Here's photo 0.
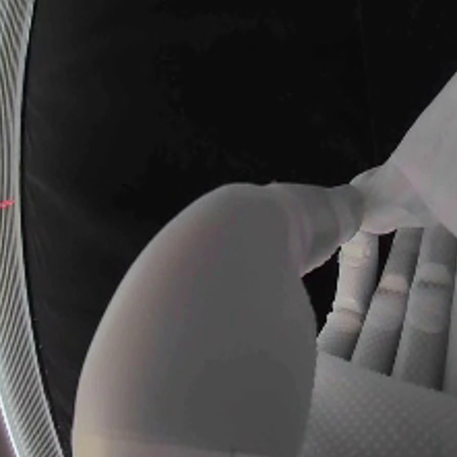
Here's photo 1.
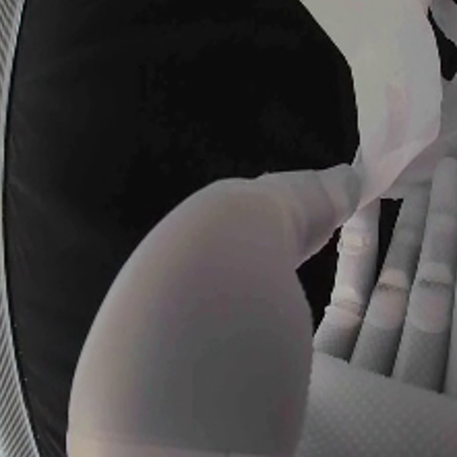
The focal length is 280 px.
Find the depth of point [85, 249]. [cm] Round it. About 82 centimeters
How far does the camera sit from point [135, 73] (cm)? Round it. About 70 centimeters
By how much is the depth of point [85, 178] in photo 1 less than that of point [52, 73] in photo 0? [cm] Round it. 15 centimeters
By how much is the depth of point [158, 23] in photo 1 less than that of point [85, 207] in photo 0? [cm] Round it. 20 centimeters
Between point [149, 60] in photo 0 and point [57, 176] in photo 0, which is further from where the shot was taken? Point [57, 176] in photo 0
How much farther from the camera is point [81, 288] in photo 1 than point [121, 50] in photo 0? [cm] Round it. 12 centimeters
